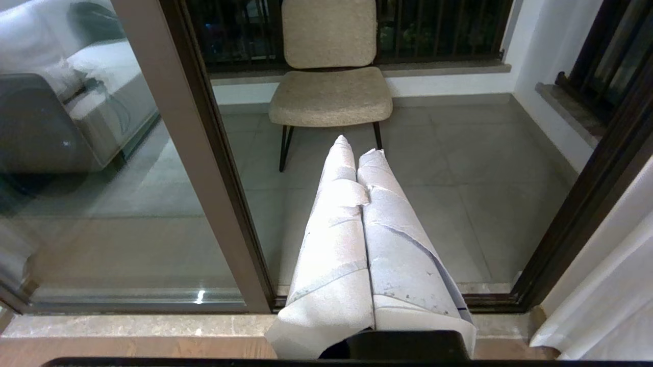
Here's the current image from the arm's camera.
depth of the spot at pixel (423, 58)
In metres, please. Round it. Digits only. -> 2.1
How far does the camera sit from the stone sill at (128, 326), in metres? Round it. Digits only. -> 1.1
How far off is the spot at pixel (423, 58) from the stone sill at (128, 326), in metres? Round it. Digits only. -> 2.1
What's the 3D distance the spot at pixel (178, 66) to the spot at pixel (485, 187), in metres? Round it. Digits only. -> 1.5
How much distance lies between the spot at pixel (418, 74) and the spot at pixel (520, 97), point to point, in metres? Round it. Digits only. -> 0.6
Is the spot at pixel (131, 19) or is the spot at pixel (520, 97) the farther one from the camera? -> spot at pixel (520, 97)
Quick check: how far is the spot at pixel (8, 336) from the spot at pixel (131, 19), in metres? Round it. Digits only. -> 1.2
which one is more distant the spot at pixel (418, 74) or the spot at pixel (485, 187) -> spot at pixel (418, 74)
